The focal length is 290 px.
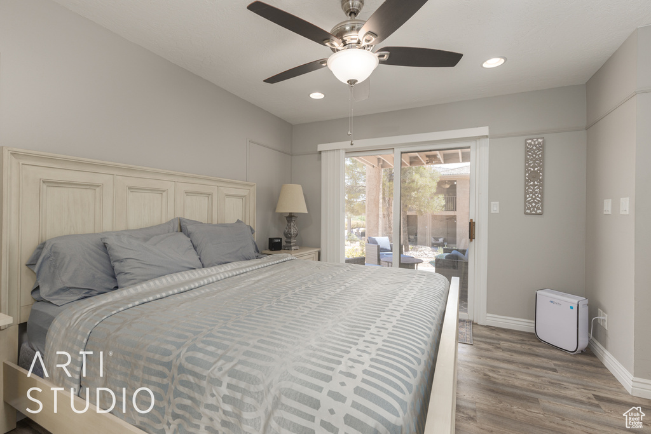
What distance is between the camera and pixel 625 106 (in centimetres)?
214

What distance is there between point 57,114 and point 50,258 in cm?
93

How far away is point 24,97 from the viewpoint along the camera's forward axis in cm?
171

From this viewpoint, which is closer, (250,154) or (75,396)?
(75,396)

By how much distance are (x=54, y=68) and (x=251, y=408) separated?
7.61 ft

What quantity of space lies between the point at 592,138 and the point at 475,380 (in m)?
2.42

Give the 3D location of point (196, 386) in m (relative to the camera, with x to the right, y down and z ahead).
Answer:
(-0.41, 0.53, 0.92)

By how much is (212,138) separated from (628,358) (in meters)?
3.85

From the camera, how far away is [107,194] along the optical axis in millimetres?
1994

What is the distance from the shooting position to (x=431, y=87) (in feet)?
9.75

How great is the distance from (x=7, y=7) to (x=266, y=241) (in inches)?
112

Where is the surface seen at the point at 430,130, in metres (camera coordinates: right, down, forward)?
(1.25, -1.03, 3.46)

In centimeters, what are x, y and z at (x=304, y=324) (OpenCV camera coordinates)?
(-8, 42, 114)

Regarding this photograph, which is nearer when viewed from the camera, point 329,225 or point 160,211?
point 160,211

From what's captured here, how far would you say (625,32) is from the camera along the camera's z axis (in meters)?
2.04

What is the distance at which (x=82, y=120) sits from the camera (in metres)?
1.96

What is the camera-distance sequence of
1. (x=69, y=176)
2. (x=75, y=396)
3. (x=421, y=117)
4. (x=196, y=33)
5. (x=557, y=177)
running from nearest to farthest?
(x=75, y=396) < (x=69, y=176) < (x=196, y=33) < (x=557, y=177) < (x=421, y=117)

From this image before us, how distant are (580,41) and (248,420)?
313 cm

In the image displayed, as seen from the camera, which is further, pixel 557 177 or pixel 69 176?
pixel 557 177

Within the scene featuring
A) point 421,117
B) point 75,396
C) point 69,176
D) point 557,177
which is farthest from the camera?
point 421,117

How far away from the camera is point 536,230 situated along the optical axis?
3.00 m

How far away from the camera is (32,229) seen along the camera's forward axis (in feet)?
5.40

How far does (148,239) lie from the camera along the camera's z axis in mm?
2068
